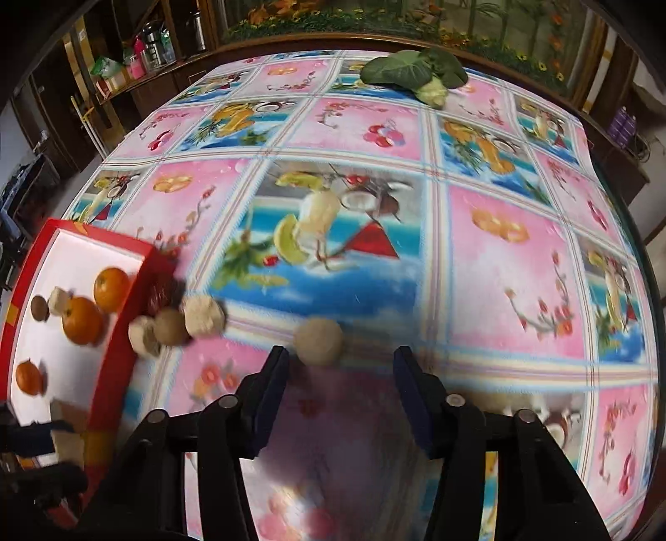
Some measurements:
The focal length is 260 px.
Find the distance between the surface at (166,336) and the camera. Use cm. 11.5 centimetres, roughly.
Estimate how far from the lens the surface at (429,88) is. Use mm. The camera is 235 millimetres from the surface at (429,88).
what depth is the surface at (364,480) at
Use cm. Estimated at 9.8 centimetres.
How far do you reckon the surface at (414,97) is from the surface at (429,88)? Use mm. About 36 millimetres apart.
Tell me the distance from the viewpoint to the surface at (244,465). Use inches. I'd say 3.9 inches.
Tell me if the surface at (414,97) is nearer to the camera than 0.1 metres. No.
